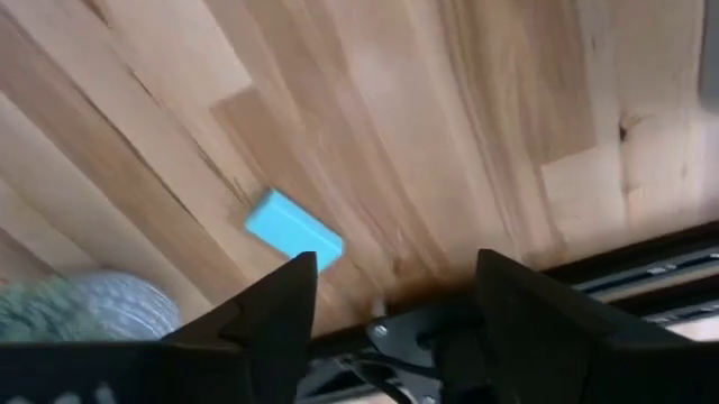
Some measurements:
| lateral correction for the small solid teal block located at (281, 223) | left |
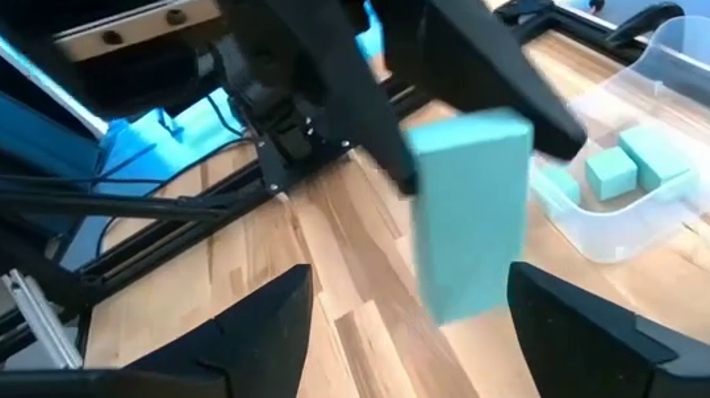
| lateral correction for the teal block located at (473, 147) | right |
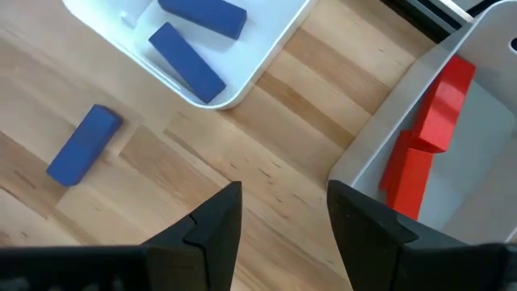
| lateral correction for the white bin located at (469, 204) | right |
